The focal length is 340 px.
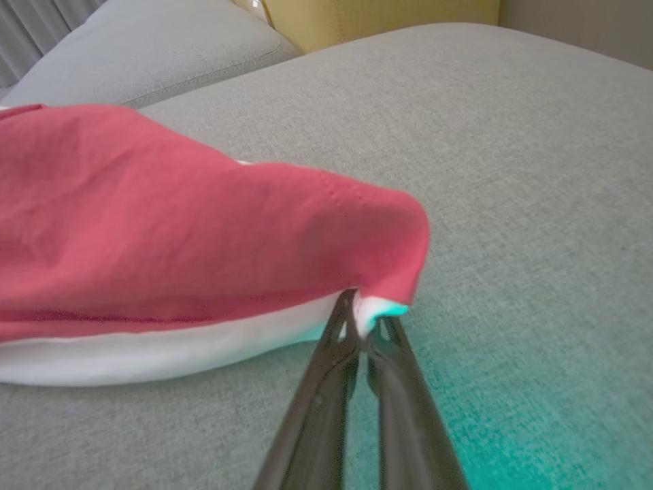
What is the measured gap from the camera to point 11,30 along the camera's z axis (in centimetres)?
284.3

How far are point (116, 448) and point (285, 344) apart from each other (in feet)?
0.191

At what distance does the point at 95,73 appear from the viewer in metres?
0.565

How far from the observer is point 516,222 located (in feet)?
0.420

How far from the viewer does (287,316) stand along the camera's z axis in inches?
4.03

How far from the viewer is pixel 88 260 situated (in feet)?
0.325

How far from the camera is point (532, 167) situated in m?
0.149

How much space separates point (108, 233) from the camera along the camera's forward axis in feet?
0.315

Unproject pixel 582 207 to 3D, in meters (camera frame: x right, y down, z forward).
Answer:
(0.105, -0.016, 0.128)

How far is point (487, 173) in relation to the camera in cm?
15.1

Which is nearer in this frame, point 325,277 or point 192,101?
point 325,277

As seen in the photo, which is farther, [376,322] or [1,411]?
[1,411]

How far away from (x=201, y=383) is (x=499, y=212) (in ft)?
0.421

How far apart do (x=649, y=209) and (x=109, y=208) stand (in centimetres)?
19.0

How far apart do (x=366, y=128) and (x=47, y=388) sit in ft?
0.610

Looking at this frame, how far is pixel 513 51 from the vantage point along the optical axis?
25.5 cm

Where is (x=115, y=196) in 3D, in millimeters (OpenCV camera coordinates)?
(-58, -13, 98)

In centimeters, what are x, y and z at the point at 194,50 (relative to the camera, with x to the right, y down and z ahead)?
(-20.4, -30.1, 56.0)

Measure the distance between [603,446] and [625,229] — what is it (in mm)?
84

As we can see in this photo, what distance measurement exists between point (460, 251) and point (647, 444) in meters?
0.078

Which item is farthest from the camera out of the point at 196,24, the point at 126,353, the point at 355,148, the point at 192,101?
the point at 196,24

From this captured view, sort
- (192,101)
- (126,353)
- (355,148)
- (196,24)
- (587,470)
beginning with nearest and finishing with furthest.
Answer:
(587,470)
(126,353)
(355,148)
(192,101)
(196,24)

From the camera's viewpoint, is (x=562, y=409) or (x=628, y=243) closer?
(x=562, y=409)
